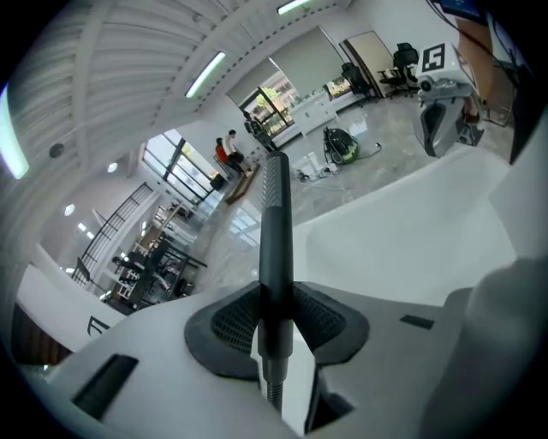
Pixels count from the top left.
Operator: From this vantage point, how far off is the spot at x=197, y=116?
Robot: 11.1 feet
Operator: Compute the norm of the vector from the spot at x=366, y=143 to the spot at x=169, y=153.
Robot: 22.7 feet
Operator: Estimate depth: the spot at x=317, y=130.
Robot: 9.9 feet
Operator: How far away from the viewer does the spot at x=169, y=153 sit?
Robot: 14.5 feet
